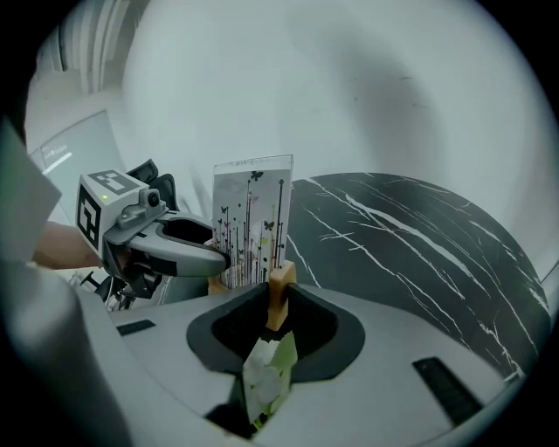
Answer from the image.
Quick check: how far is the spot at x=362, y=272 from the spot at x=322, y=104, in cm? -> ~45.3 cm
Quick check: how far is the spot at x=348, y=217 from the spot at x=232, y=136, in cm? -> ~59.1 cm
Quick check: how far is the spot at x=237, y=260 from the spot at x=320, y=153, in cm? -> ~43.3 cm
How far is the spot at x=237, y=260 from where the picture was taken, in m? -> ~0.118 m
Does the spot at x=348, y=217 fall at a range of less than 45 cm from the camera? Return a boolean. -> True
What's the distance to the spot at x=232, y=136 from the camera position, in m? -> ~0.522 m
